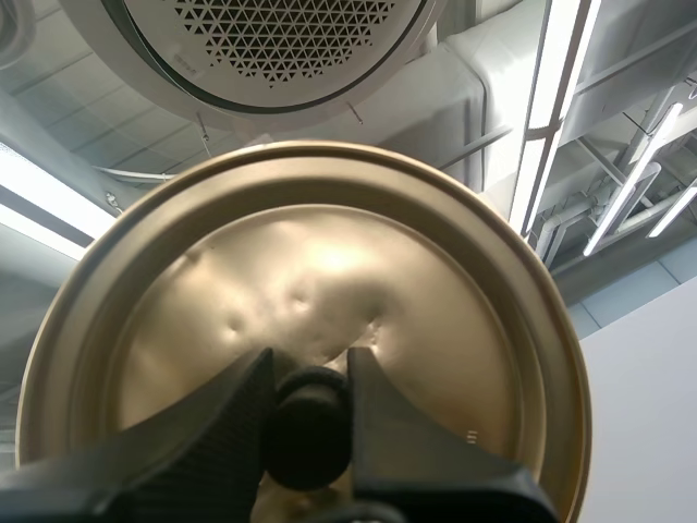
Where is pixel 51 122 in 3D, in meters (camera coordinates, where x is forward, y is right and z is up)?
(1.691, -1.229, 0.556)

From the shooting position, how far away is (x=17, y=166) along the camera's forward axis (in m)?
1.29

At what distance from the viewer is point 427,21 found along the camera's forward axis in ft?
1.12

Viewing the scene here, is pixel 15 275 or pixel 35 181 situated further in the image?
pixel 15 275

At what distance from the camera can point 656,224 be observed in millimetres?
4029

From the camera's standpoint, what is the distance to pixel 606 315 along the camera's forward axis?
14.822 ft

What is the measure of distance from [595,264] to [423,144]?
3.70 meters

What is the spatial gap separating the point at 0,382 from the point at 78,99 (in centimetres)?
162.5

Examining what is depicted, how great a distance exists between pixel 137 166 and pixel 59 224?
2.296 ft

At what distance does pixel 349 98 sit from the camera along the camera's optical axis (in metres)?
0.37

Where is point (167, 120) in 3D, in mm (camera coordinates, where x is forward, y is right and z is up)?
(1878, -844, 625)

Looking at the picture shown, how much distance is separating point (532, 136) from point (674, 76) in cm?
109.4

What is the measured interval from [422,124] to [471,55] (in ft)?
1.18

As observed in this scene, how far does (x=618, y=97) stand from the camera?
2.12m

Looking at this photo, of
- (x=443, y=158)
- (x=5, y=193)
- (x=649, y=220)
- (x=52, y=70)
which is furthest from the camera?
(x=649, y=220)

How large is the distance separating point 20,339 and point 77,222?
1158mm

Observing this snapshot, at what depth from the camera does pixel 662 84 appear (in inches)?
85.46

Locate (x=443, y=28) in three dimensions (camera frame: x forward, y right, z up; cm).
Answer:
(185.3, 38.6, 102.1)

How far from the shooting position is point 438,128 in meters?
1.79

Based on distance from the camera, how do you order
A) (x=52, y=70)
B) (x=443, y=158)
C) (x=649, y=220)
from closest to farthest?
(x=52, y=70) < (x=443, y=158) < (x=649, y=220)

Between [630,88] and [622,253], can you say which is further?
[622,253]

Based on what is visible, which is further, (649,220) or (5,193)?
(649,220)

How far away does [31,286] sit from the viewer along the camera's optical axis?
1.91m
